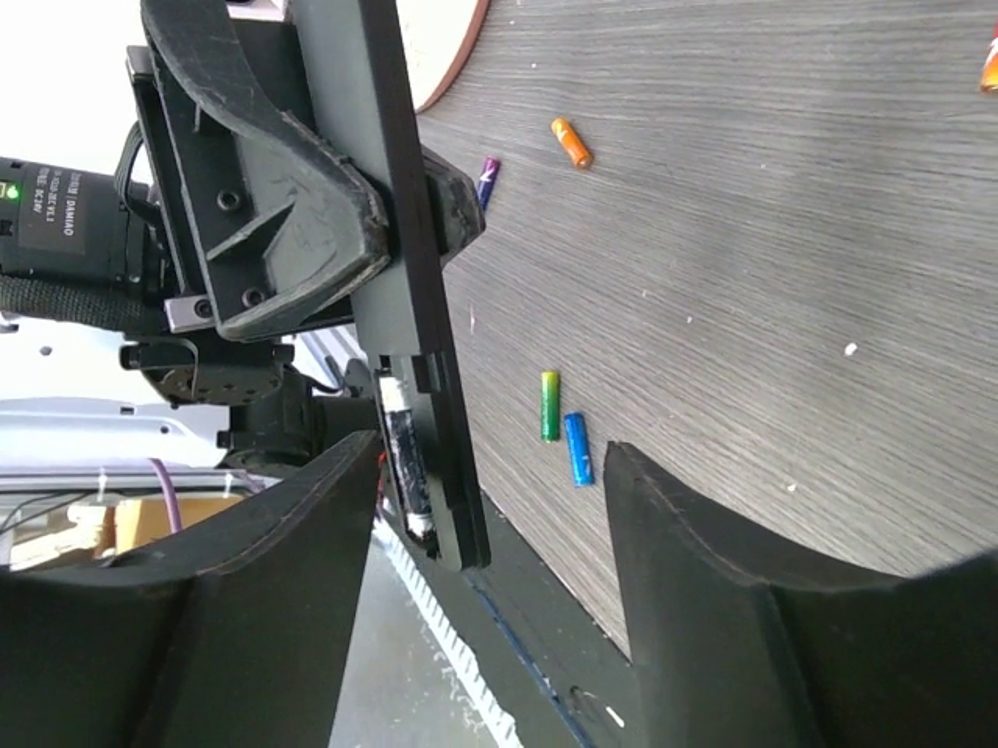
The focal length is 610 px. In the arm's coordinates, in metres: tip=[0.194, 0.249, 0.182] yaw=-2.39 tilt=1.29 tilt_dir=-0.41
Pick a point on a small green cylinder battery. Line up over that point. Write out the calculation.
Small green cylinder battery: pixel (549, 377)
Where the gripper would land: (489, 447)
Offset right in the image ≈ -0.159 m (measured parallel to the ground, though from here the point appears right of the landing spot)
Offset up in the image ≈ 0.061 m
Image right, in the arm's axes = (cos(yaw), sin(yaw)) = (cos(-2.39), sin(-2.39)) = (-0.731, -0.683)
Image up, in the arm's axes = (-sin(yaw), cos(yaw)) = (0.683, -0.731)
Move = offset right × image right + offset up × image up = -0.159 × (-0.731, -0.683) + 0.061 × (0.683, -0.731) = (0.158, 0.064) m
Goal = tip + move = (0.194, 0.249) + (0.158, 0.064) = (0.352, 0.313) m
Length of the move = √(0.158² + 0.064²) = 0.170 m
Lined up before moving (within 0.02 m)? 0.170 ≥ 0.02, so no
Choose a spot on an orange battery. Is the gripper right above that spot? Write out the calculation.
Orange battery: pixel (563, 131)
Where the gripper would land: (489, 447)
Offset right in the image ≈ -0.133 m (measured parallel to the ground, though from here the point appears right of the landing spot)
Offset up in the image ≈ 0.213 m
Image right, in the arm's axes = (cos(yaw), sin(yaw)) = (cos(-2.39), sin(-2.39)) = (-0.731, -0.683)
Image up, in the arm's axes = (-sin(yaw), cos(yaw)) = (0.683, -0.731)
Move = offset right × image right + offset up × image up = -0.133 × (-0.731, -0.683) + 0.213 × (0.683, -0.731) = (0.243, -0.065) m
Goal = tip + move = (0.194, 0.249) + (0.243, -0.065) = (0.437, 0.184) m
Length of the move = √(0.243² + (-0.065)²) = 0.252 m
Lined up (within 0.02 m)? 0.252 ≥ 0.02, so no
